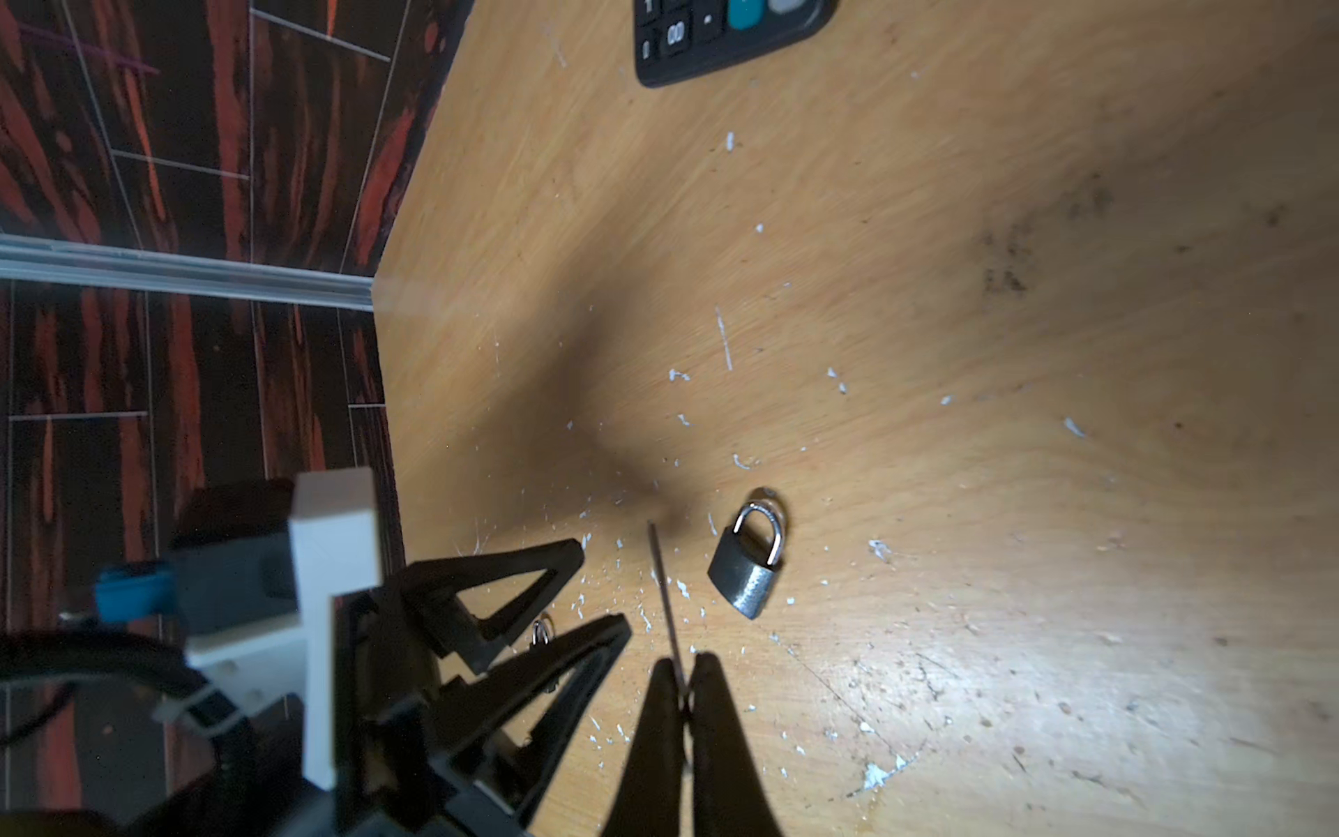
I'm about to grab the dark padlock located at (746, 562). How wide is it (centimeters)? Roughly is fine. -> about 3 cm
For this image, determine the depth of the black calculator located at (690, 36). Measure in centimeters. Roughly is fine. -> about 22 cm
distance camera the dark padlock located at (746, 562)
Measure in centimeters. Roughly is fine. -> about 22 cm
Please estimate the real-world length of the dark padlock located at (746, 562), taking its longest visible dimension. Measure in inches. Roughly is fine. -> about 2 in
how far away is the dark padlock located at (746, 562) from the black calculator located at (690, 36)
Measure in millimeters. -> about 231 mm
